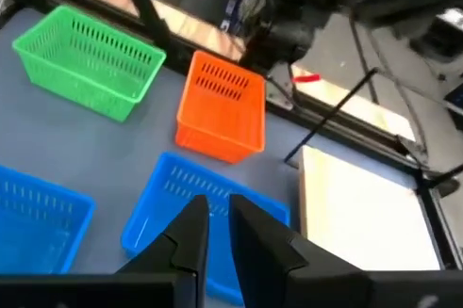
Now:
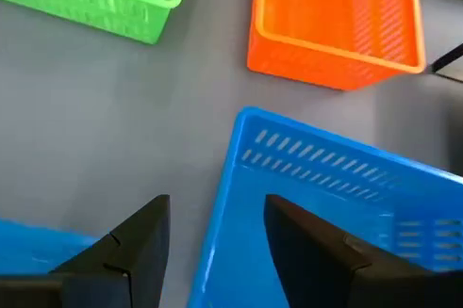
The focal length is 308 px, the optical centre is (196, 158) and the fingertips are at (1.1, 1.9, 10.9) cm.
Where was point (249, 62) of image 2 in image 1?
[176, 139]
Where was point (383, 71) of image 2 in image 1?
[244, 149]
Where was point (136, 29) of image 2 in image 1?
[113, 112]
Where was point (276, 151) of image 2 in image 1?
[182, 181]
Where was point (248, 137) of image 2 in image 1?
[166, 170]
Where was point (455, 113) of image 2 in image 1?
[293, 185]
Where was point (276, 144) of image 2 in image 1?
[182, 176]
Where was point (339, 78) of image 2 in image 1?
[226, 154]
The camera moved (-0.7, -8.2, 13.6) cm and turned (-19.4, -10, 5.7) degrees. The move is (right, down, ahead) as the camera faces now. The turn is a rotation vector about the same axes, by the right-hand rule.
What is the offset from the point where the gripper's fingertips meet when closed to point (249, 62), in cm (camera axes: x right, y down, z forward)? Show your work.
Same point in image 1: (176, 139)
Lens distortion: small
With the camera's turn undone = (176, 139) rotated by (19.4, 10, -5.7) degrees = (223, 27)
Shift in y = 27 - 62 = -35 px
Pixels from centre = 27 - 158 = -131 px
Depth = (focal length * move down - pixels from centre * move ahead) / shift = (308 * (-8.2) - (-131) * 13.6) / (-35) = (-2525.6 - (-1781.6)) / (-35) = -744 / (-35) = 21.3 cm
Right of the camera = (x - centre x) * depth / focal length = (249 - 196) * 21.3 / 308 = 3.7 cm
Down from the camera = (y - centre y) * depth / focal length = (62 - 158) * 21.3 / 308 = -6.6 cm
From the fingertips = (right, down, depth) - fingertips = (3.7, -6.6, 21.3) - (1.1, 1.9, 10.9) = (2.6, -8.5, 10.4) cm
Between the fingers? no
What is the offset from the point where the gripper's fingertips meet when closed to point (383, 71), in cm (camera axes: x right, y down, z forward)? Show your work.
Same point in image 1: (244, 149)
Lens distortion: small
With the camera's turn undone = (244, 149) rotated by (19.4, 10, -5.7) degrees = (301, 28)
Shift in x = 301 - 383 = -82 px
Pixels from centre = 301 - 196 = 105 px
Depth = (focal length * move right - pixels from centre * move ahead) / shift = (308 * (-0.7) - 105 * 13.6) / (-82) = (-215.6 - 1428) / (-82) = -1643.6 / (-82) = 20.0 cm
Right of the camera ≈ 12.3 cm
Down from the camera ≈ -5.8 cm
From the fingertips = (right, down, depth) - fingertips = (12.3, -5.8, 20.0) - (1.1, 1.9, 10.9) = (11.2, -7.7, 9.1) cm
Between the fingers? no
